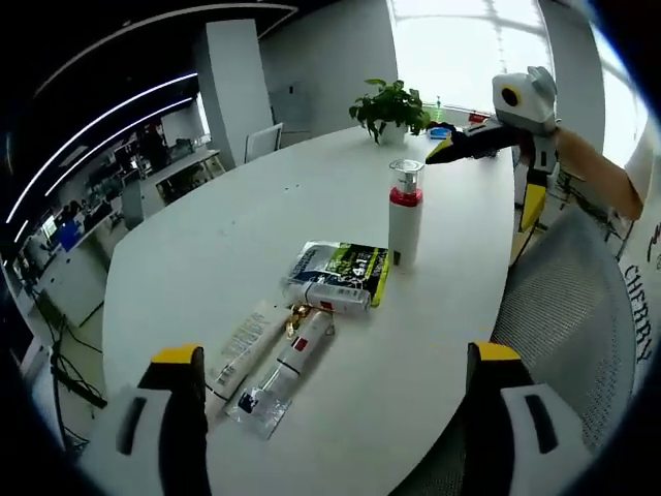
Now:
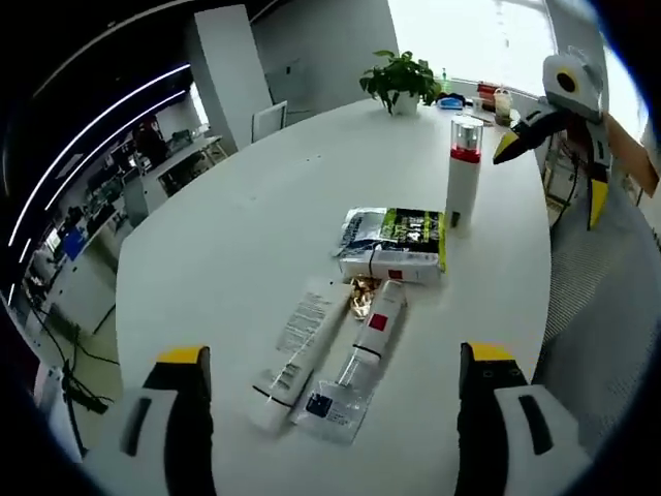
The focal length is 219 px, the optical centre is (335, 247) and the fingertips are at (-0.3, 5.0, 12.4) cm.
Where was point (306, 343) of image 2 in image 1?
[244, 352]
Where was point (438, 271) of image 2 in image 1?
[366, 306]
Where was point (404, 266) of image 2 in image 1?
[333, 299]
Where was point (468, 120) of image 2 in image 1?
[408, 165]
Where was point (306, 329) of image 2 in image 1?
[246, 341]
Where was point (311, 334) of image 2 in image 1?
[249, 346]
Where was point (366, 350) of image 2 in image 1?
[287, 366]
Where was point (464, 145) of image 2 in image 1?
[404, 189]
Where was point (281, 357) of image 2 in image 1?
[224, 360]
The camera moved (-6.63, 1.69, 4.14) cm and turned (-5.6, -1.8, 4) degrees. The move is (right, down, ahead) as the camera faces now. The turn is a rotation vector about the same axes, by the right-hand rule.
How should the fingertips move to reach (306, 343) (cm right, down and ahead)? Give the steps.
Same point in image 1: (244, 352)
Lens distortion: too large to triangulate
Depth by eye ≈ 20.0 cm
Right of the camera ≈ -2.9 cm
Down from the camera ≈ 9.4 cm
From the fingertips = (right, down, depth) - fingertips = (-2.9, 9.4, 20.0) - (-0.3, 5.0, 12.4) = (-2.6, 4.4, 7.6) cm
Between the fingers? no
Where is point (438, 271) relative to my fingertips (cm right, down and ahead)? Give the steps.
Same point in image 1: (366, 306)
Lens distortion: too large to triangulate
Depth by eye ≈ 22.1 cm
Right of the camera ≈ 11.3 cm
Down from the camera ≈ 2.6 cm
From the fingertips = (right, down, depth) - fingertips = (11.3, 2.6, 22.1) - (-0.3, 5.0, 12.4) = (11.6, -2.4, 9.7) cm
Between the fingers? no
